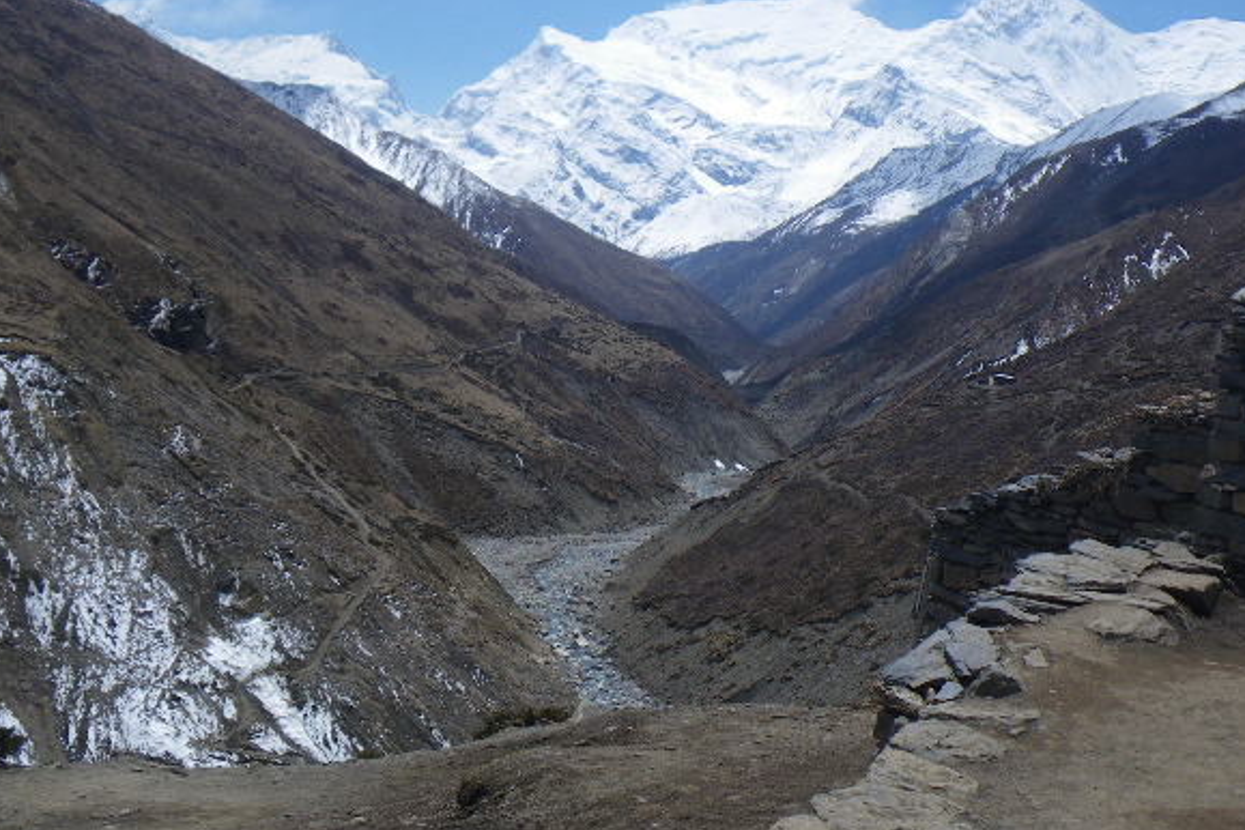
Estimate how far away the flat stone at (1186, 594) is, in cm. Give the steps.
Edge pixels: (1147, 570), (1215, 610)
Actual size ≈ 36.9 cm
Size in pixels = sqrt((1215 - 1147)^2 + (610 - 570)^2) = 79 px
Focal length ≈ 1480 px
Depth = focal length * actual size / size in pixels = 1480 * 36.9 / 79 = 691.3 cm
